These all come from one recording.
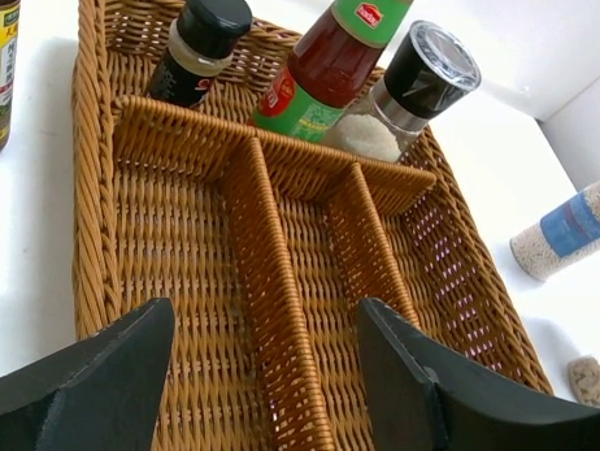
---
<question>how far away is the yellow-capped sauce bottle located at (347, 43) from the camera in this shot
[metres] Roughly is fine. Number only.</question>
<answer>0.31</answer>
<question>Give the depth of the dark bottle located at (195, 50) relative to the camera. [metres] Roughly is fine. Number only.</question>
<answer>0.30</answer>
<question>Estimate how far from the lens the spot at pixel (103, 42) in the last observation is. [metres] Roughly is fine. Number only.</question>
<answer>0.30</answer>
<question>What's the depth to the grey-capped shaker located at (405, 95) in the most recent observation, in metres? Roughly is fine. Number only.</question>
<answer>0.36</answer>
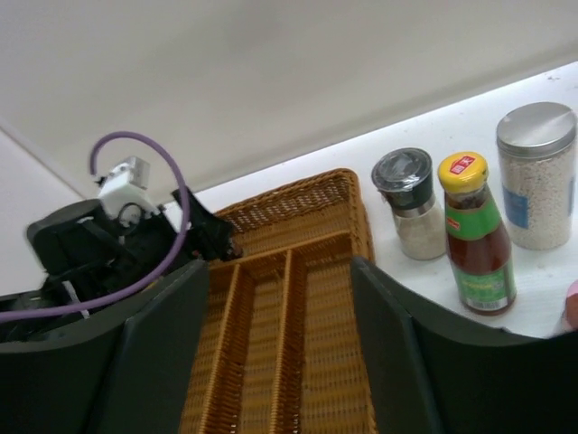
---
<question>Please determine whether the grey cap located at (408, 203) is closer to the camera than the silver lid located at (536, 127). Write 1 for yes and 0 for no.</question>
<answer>0</answer>
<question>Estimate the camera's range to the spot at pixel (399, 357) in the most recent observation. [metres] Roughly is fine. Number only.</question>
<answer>0.08</answer>
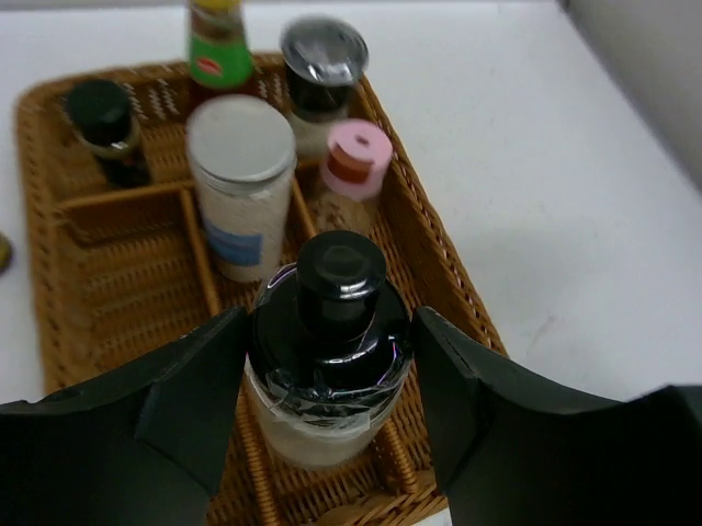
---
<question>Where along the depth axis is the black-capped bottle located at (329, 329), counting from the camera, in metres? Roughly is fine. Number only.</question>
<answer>0.11</answer>
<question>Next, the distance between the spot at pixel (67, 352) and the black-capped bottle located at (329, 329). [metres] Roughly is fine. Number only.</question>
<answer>0.23</answer>
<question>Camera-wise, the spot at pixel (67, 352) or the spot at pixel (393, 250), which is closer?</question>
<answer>spot at pixel (67, 352)</answer>
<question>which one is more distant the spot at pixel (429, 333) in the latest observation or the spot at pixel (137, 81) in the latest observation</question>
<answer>spot at pixel (137, 81) in the latest observation</answer>
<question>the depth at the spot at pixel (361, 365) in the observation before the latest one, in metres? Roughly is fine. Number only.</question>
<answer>0.38</answer>
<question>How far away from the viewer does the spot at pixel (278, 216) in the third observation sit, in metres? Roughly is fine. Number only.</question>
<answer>0.28</answer>
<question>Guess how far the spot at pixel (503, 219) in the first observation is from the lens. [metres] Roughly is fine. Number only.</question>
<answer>0.58</answer>
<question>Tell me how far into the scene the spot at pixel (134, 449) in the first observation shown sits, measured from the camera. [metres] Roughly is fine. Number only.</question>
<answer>0.11</answer>
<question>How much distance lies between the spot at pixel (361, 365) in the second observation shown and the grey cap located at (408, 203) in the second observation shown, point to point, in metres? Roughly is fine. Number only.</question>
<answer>0.18</answer>
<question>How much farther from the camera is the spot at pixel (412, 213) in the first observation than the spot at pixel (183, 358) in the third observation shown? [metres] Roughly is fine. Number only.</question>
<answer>0.35</answer>
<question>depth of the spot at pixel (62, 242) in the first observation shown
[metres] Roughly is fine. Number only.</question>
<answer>0.28</answer>
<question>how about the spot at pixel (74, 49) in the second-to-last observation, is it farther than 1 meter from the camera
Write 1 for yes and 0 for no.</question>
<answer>0</answer>
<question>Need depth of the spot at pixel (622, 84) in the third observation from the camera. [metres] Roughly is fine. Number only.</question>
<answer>0.60</answer>
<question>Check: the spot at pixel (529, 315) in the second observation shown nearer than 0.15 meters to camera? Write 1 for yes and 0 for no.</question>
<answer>0</answer>
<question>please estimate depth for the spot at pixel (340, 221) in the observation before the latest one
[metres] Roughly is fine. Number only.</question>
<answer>0.53</answer>
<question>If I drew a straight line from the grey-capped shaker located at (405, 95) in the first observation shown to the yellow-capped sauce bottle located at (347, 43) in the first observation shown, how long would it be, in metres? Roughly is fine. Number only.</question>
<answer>0.07</answer>
